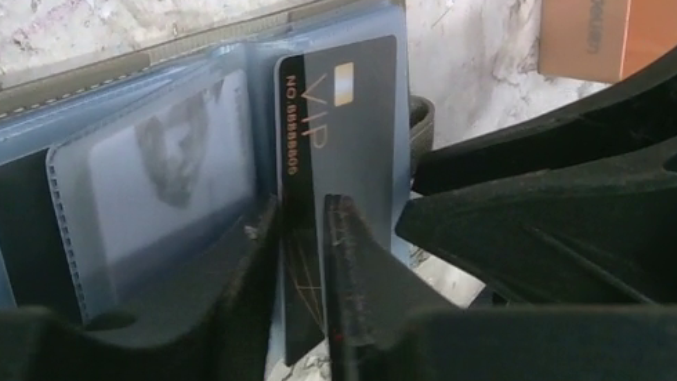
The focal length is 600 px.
the black card seen at 17,191 left/right from fingers (millimeters; use signs: + is left):
45
viewer distance to the black card seen at 17,191 (millimeters):
99
